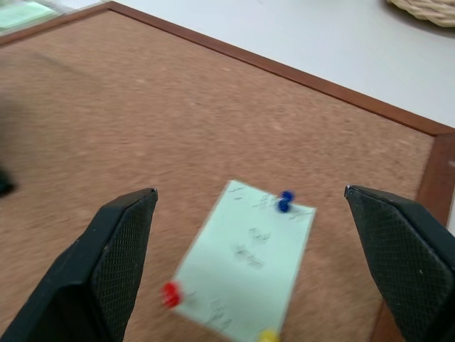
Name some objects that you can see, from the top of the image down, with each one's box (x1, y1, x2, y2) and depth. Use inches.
brown cork board: [0, 11, 434, 341]; 7.9 in
light green paper note: [175, 180, 316, 342]; 5.0 in
blue push pin: [278, 190, 294, 212]; 5.9 in
red push pin: [162, 281, 182, 309]; 4.4 in

